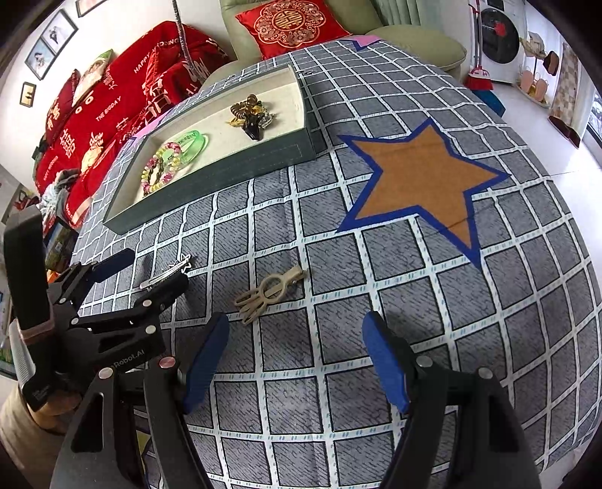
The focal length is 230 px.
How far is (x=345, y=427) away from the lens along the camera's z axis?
0.103 m

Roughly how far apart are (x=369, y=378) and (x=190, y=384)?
94 mm

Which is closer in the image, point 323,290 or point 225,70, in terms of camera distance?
point 323,290

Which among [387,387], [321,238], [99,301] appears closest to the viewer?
[387,387]

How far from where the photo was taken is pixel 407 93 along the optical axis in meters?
0.205

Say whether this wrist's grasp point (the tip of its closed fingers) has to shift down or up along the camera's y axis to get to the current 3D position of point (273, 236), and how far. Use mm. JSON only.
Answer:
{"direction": "up", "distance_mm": 52}

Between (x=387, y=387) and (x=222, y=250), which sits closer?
(x=387, y=387)

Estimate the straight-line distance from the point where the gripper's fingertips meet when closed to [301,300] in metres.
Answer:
0.018

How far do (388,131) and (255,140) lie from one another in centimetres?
14.2

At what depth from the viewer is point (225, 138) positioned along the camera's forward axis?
25.5 centimetres

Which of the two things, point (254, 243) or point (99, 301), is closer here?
point (254, 243)

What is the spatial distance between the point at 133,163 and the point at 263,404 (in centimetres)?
39.7

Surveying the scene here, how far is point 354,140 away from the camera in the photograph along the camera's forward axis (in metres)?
0.189

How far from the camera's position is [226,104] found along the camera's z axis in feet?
1.004

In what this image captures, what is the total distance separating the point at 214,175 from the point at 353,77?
0.813 feet

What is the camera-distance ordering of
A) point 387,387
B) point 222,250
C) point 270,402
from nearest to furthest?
point 387,387 < point 270,402 < point 222,250

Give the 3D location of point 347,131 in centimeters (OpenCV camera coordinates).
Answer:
(5.1, -12.3, 19.7)

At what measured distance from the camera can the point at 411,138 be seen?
0.172 meters

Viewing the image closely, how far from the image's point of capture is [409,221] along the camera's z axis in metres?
0.143

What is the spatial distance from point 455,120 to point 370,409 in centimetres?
26.9

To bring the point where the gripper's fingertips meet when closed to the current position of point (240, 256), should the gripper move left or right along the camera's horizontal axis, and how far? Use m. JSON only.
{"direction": "left", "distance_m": 0.043}

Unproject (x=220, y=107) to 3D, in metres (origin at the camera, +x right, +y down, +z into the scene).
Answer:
(-0.123, -0.248, 0.310)

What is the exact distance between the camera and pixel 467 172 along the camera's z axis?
141 millimetres

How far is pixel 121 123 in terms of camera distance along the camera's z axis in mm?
1115

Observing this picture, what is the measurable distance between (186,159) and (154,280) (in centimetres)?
15.7

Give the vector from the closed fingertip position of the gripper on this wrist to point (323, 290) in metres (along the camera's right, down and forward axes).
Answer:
(0.016, -0.015, 0.013)

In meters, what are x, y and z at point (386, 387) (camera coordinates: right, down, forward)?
(0.036, 0.051, 0.075)
